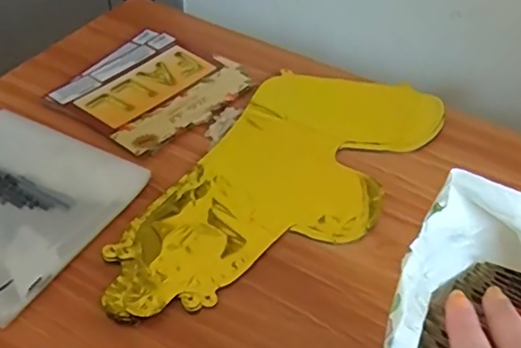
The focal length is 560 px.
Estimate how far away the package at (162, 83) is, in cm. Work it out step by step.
Edges: (48, 97), (252, 83)
Physical size ≈ 24.8 cm
Size in the image = √((252 - 48)² + (97 - 83)²) = 204 px
Distance from the camera = focal length × physical size / size in the image = 560 × 24.8 / 204 = 68.1 cm
